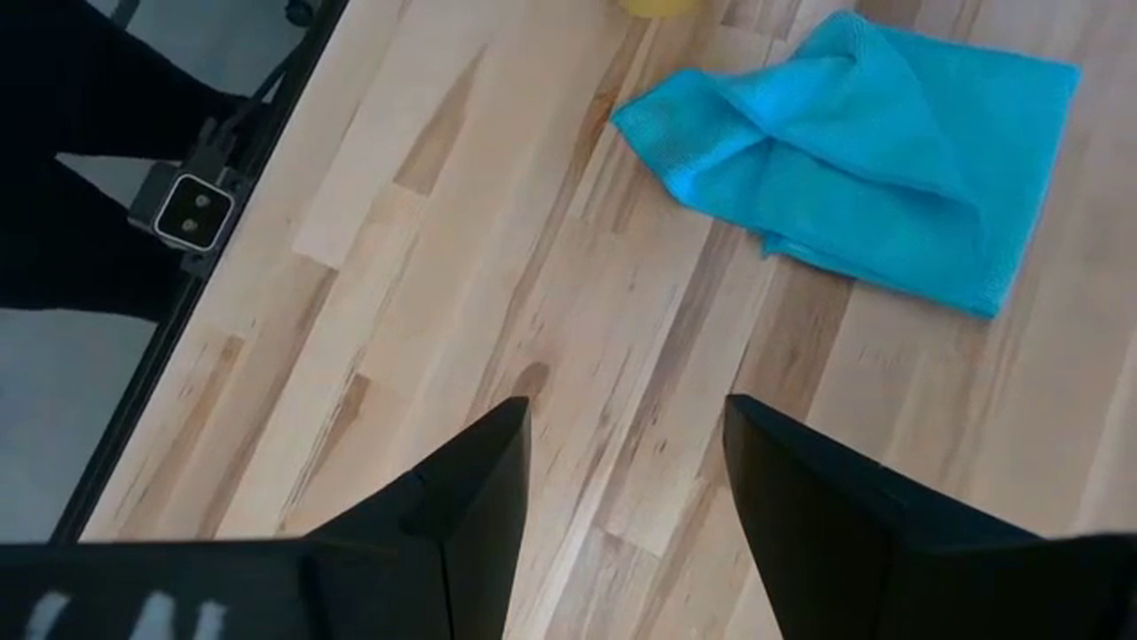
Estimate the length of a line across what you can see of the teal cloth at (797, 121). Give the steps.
True span ≈ 22.0 cm
Edges: (663, 81), (1044, 196)
Span in the image = √((1044 − 663)² + (196 − 81)²) = 398 px
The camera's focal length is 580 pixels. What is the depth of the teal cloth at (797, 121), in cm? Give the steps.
Distance from the camera = focal length × true span / span in the image = 580 × 22.0 / 398 = 32.1 cm
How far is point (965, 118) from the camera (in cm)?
31.4
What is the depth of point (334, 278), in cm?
38.9
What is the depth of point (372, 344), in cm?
37.5
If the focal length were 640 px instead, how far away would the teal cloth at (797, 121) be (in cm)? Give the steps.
Distance from the camera = focal length × true span / span in the image = 640 × 22.0 / 398 = 35.4 cm
